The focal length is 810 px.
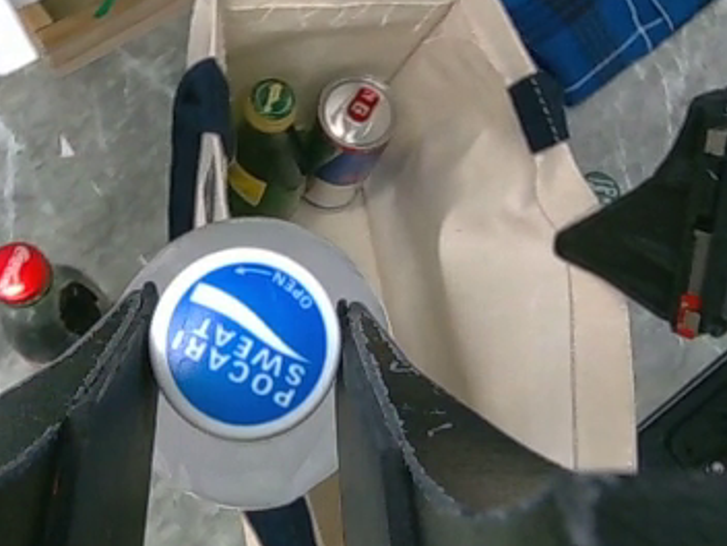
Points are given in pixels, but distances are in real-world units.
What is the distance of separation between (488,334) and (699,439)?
0.924 ft

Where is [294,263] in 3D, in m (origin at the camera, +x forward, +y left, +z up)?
(0.125, 0.011, 0.002)

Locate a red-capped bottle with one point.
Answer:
(17, 276)

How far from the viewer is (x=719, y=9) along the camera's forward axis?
746mm

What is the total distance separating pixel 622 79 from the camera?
0.708 m

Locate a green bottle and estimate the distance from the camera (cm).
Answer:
(271, 120), 43.8 cm

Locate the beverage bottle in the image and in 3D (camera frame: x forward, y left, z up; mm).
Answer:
[242,338], at (121, 18, -10)

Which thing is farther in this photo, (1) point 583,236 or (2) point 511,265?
(2) point 511,265

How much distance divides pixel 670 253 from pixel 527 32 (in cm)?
34.3

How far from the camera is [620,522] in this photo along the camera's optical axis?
1.36 inches

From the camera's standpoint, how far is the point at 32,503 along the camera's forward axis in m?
0.069

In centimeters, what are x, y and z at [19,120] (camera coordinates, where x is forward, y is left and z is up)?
(59.4, 26.5, 11.7)

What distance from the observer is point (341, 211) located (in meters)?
0.625

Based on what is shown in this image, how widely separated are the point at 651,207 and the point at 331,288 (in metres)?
0.268

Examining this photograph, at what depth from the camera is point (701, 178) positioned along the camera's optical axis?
13.29 inches

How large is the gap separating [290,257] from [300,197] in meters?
0.441

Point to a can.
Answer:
(352,120)

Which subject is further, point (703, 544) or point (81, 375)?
point (81, 375)

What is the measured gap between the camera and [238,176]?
0.499m

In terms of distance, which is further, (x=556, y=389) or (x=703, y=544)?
(x=556, y=389)

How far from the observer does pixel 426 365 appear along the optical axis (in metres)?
0.555
